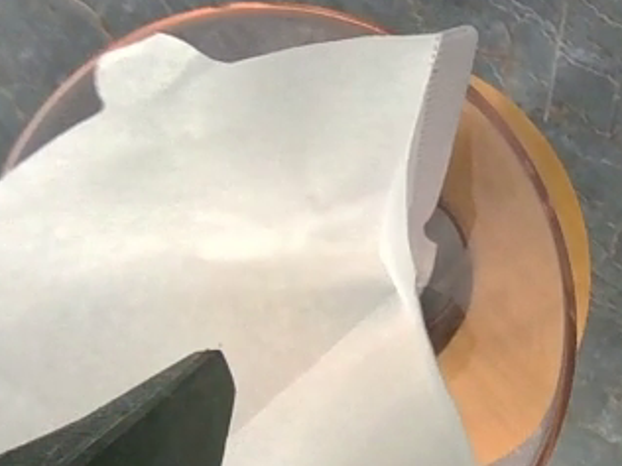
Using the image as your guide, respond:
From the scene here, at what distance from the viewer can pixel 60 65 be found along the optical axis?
1.369 ft

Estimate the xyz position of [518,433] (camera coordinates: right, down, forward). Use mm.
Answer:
(54, 52, 214)

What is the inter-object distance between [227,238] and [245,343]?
1.7cm

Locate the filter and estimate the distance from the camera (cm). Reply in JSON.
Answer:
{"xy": [215, 290], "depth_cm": 14.2}

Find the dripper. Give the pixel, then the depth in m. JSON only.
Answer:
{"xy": [514, 313], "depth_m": 0.212}

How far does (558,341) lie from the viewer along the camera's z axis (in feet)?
0.69

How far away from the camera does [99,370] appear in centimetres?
15.8

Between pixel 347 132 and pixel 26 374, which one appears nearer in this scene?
pixel 347 132

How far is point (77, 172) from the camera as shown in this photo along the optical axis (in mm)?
148

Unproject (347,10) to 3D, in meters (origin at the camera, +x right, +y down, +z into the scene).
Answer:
(0.017, -0.095, 0.372)

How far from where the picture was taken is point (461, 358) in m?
0.22

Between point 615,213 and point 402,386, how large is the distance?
24.2 cm

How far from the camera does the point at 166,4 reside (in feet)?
1.31

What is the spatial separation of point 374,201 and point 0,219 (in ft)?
0.22

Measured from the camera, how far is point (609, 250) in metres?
0.34

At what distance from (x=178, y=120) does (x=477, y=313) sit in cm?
10.6

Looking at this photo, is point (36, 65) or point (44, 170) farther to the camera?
point (36, 65)

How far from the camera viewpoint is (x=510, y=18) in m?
0.35

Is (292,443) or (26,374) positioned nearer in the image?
(292,443)
